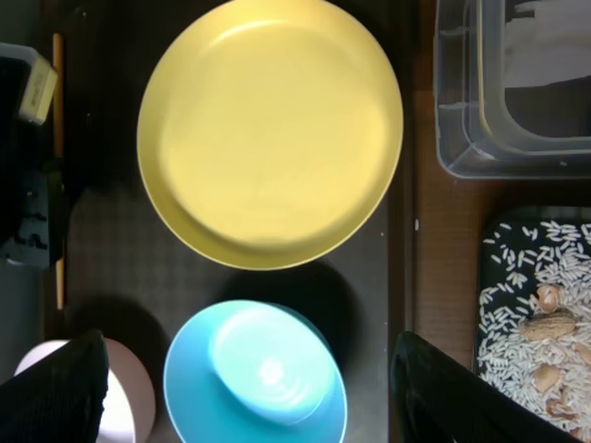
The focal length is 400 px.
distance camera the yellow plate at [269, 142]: Somewhere near 0.281 metres.
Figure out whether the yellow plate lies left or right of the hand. From what I can see, right.
